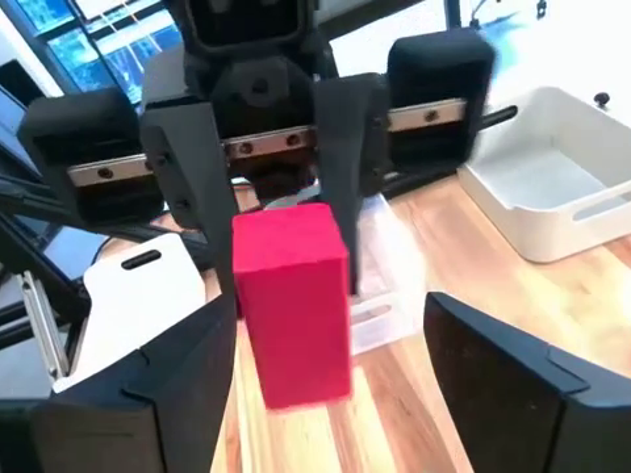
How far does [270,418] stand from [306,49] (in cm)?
35.0

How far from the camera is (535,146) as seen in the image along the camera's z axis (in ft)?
1.82

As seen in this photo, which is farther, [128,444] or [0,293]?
[0,293]

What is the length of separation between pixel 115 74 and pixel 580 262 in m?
3.29

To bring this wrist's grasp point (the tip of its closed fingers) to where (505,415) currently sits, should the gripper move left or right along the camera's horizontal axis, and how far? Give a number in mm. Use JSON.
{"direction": "right", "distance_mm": 27}

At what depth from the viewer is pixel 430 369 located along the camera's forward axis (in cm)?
39.7

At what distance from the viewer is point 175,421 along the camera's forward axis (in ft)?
0.22

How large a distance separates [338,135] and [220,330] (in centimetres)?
8.7

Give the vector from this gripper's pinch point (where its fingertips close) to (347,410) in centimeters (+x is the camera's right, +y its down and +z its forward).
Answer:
(2.4, 14.1, 28.2)

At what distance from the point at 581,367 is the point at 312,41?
0.473ft

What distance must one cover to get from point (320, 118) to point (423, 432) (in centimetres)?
30.6

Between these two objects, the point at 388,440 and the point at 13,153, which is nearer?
the point at 388,440

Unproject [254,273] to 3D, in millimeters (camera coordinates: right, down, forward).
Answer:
(-15, 9, 105)

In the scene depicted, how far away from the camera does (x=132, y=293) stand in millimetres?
549

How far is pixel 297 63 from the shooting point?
0.540 feet

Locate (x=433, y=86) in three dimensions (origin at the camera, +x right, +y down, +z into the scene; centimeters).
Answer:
(4.6, -5.9, 17.0)

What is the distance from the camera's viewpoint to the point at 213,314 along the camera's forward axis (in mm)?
91

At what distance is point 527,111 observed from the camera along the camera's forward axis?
0.54 metres

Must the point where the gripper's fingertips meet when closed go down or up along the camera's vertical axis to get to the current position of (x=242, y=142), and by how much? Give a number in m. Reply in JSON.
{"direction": "up", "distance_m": 0.056}

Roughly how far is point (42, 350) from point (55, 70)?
3.20m

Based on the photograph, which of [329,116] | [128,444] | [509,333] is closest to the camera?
[128,444]

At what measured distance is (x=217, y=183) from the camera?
149 millimetres

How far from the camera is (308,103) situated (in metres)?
0.17

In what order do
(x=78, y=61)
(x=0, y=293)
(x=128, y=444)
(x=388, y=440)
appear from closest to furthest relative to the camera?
1. (x=128, y=444)
2. (x=388, y=440)
3. (x=0, y=293)
4. (x=78, y=61)

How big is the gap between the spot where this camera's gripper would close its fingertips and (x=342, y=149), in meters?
0.06

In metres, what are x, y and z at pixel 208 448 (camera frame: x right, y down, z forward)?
(-0.021, 0.042, 0.083)
